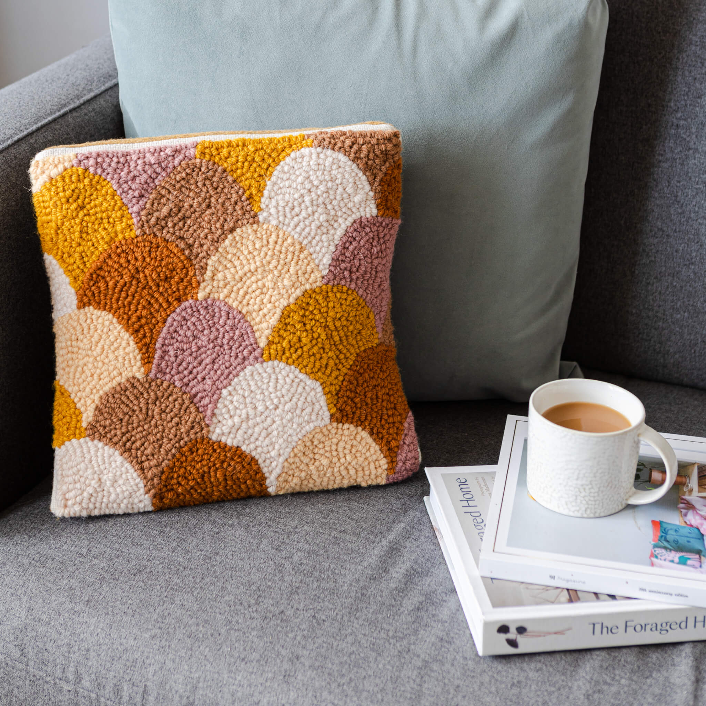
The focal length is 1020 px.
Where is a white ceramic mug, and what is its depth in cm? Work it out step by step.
Pixel: (589, 453)
Endpoints: (530, 412), (658, 498)
Size in pixels = √((658 − 530)² + (498 − 412)²) = 154 px
Actual size ≈ 11.7 cm
Distance = focal length × actual size ÷ size in pixels = 1020 × 11.7 ÷ 154 = 77.5 cm
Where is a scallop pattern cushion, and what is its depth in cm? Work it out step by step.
Pixel: (222, 318)
Endpoints: (173, 507), (270, 134)
Size in pixels = √((270 − 173)² + (507 − 134)²) = 385 px
Actual size ≈ 31.5 cm
Distance = focal length × actual size ÷ size in pixels = 1020 × 31.5 ÷ 385 = 83.5 cm
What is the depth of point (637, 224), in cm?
98.3
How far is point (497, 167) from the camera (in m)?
0.894
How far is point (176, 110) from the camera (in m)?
0.908
